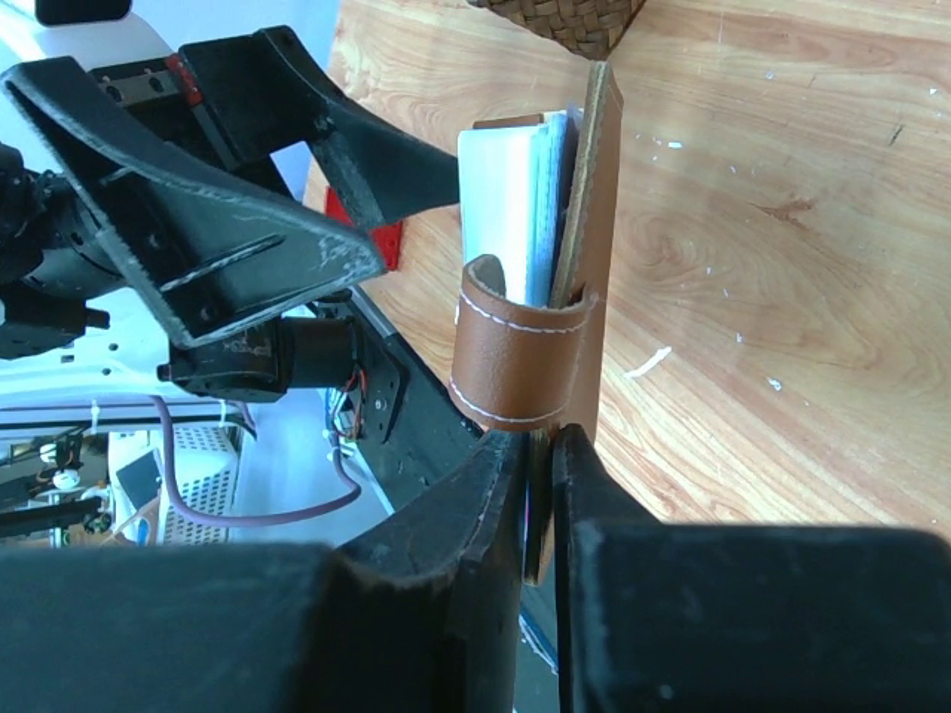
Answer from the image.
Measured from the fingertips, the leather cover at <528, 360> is 0.041 m away.
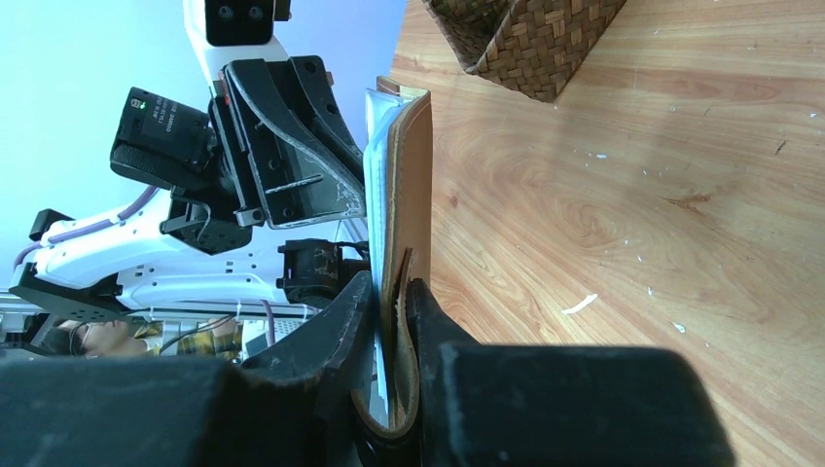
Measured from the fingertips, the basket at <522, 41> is 0.230 m away.
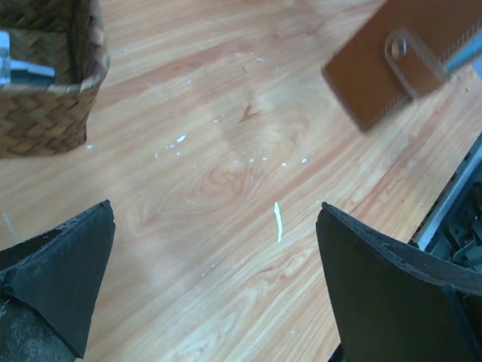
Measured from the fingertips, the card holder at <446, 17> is 0.178 m away.
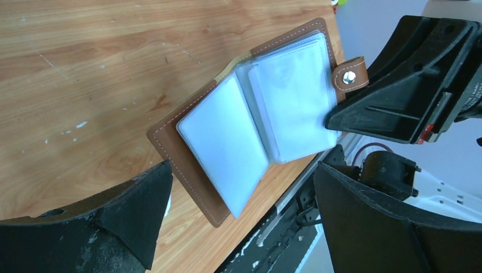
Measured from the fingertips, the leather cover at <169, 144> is 0.046 m away.
